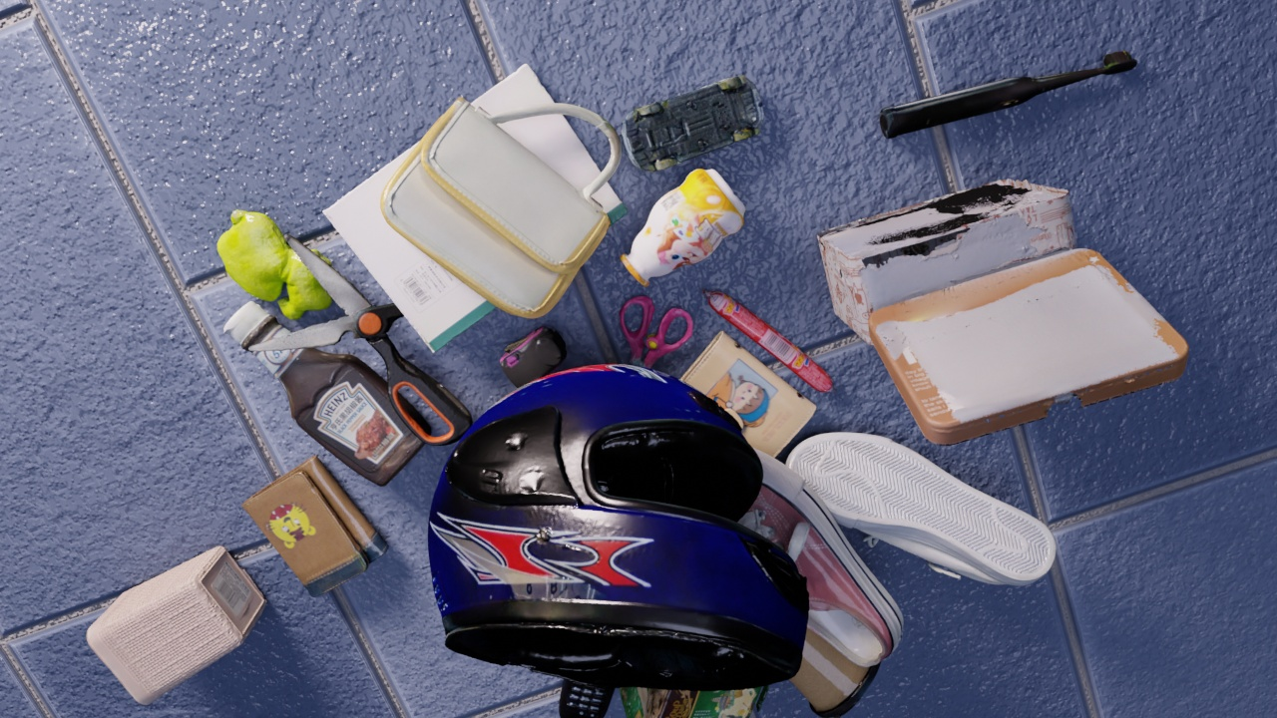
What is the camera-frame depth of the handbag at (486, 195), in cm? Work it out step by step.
Edge pixels: (591, 110), (465, 284)
Physical size across the line of sight ≈ 17.4 cm
Size in the image = sqrt((591 - 465)^2 + (284 - 110)^2) = 215 px
Focal length ≈ 920 px
Distance from the camera = focal length * physical size / size in the image = 920 * 17.4 / 215 = 74.5 cm
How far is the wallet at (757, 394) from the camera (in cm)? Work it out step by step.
Edge pixels: (699, 354), (796, 435)
Physical size across the line of sight ≈ 11.5 cm
Size in the image = sqrt((796 - 699)^2 + (435 - 354)^2) = 126 px
Distance from the camera = focal length * physical size / size in the image = 920 * 11.5 / 126 = 84.0 cm
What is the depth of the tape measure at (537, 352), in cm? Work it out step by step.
Edge pixels: (504, 373), (564, 340)
Physical size across the line of sight ≈ 6.0 cm
Size in the image = sqrt((564 - 504)^2 + (373 - 340)^2) = 68 px
Distance from the camera = focal length * physical size / size in the image = 920 * 6.0 / 68 = 81.2 cm
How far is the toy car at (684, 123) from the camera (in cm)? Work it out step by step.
Edge pixels: (625, 146), (759, 102)
Physical size across the line of sight ≈ 11.7 cm
Size in the image = sqrt((759 - 625)^2 + (146 - 102)^2) = 141 px
Distance from the camera = focal length * physical size / size in the image = 920 * 11.7 / 141 = 76.3 cm
